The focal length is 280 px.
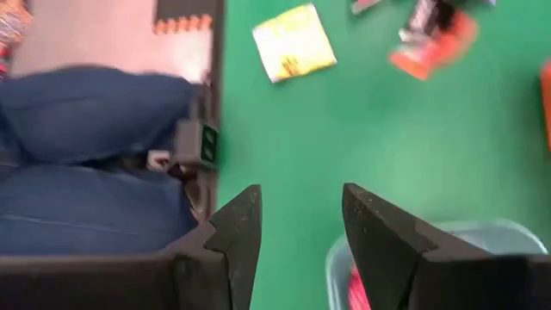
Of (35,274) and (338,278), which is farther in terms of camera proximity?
(338,278)

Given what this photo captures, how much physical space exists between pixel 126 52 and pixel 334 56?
4.422ft

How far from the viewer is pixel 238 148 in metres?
0.323

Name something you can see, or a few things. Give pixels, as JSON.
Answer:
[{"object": "clear bin", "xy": [508, 240]}]

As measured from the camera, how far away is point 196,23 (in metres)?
1.302

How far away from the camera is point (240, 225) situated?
7.3 cm

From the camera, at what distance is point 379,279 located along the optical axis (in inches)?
3.05

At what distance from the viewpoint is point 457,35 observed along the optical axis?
0.983 feet

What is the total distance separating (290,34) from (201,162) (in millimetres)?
187

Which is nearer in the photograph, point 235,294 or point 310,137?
point 235,294

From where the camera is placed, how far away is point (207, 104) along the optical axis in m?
0.341

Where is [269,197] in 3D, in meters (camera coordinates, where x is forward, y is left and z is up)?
(0.303, 0.005, -0.047)

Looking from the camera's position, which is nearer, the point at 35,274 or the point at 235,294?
the point at 35,274

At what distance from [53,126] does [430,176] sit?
538 millimetres

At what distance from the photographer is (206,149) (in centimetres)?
28.6

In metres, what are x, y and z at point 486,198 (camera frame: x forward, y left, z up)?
(0.262, -0.200, -0.042)

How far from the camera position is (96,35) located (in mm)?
1420

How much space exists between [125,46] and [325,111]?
1398mm
